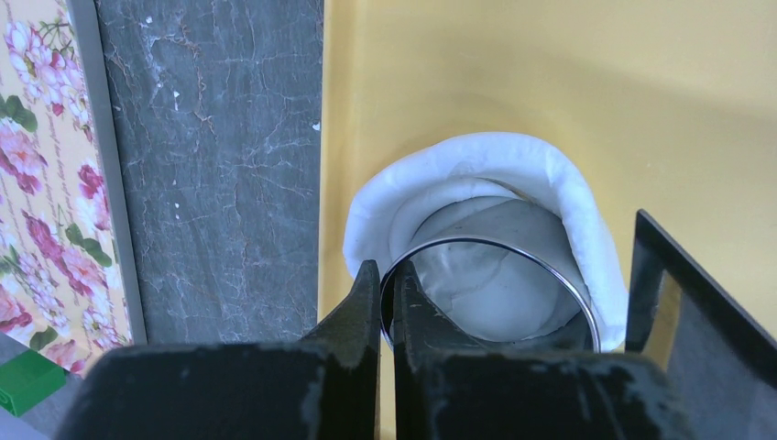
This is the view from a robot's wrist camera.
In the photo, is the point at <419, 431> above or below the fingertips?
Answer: below
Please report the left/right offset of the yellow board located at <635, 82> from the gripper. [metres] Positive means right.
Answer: 0.073
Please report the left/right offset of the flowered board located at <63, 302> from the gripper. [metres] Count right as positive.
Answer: -0.248
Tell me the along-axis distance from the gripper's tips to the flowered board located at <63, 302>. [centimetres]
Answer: 6.1
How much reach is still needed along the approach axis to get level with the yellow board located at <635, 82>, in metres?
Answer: 0.024
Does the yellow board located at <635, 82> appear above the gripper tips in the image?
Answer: yes
